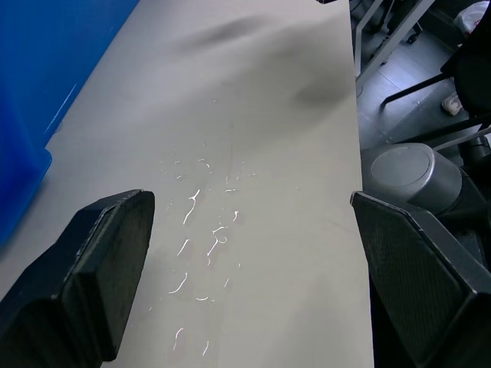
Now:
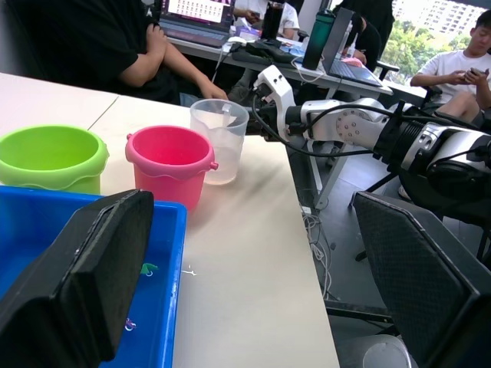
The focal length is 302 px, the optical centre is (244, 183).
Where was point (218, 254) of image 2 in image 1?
out of view
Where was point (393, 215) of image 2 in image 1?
on the gripper
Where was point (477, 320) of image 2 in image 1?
on the gripper
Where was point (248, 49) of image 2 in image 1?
out of view
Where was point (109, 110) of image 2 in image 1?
out of view
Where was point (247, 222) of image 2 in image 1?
out of view
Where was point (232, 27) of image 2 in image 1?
out of view
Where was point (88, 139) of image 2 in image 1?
out of view
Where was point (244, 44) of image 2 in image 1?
out of view
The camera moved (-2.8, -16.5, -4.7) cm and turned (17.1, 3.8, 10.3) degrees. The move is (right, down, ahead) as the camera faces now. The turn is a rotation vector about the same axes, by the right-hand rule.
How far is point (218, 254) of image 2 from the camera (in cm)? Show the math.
Match in image 1: out of view, so can't triangulate
Depth ≈ 36.5 cm
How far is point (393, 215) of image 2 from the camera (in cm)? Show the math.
Match in image 1: it moves with the camera, so can't triangulate
Depth ≈ 7.5 cm
